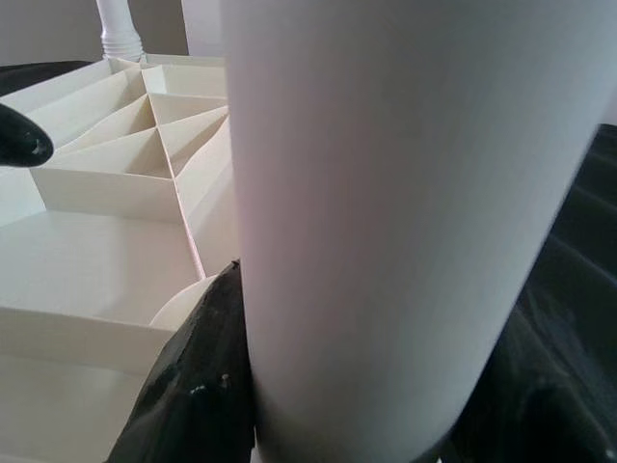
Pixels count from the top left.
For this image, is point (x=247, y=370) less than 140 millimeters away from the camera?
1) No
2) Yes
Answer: 2) Yes
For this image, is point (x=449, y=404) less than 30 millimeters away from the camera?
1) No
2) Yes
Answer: 1) No
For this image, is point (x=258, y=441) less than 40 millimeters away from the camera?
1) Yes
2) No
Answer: 2) No
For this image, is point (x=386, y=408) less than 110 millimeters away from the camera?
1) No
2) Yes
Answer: 2) Yes
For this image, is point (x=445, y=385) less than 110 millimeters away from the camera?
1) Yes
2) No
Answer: 1) Yes
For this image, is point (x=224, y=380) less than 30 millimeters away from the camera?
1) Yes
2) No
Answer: 2) No
